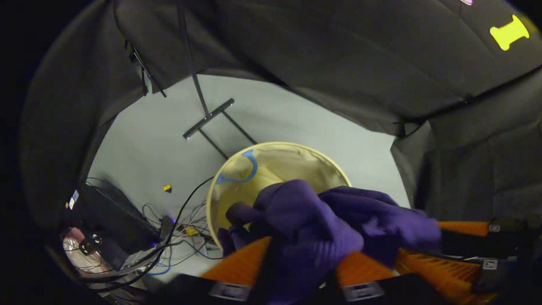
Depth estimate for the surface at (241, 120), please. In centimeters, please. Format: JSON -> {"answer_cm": 98.5}
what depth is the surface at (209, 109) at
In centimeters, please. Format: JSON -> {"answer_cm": 96.4}
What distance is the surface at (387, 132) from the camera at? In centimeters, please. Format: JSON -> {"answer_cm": 111.8}
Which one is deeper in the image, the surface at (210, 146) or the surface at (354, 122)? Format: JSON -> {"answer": "surface at (354, 122)"}
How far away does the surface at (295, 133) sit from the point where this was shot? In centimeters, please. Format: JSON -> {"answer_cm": 102.3}
